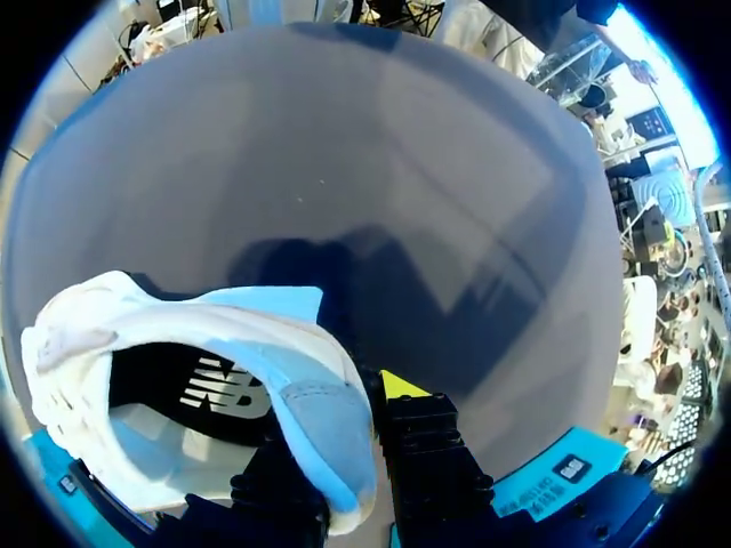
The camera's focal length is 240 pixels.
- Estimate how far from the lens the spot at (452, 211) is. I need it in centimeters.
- 19.5 cm.
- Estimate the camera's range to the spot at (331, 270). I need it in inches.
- 6.7 in.
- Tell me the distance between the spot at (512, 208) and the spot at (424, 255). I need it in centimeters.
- 12.5 cm.
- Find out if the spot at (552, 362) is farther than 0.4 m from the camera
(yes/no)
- No.
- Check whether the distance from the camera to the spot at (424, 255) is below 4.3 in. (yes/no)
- No.
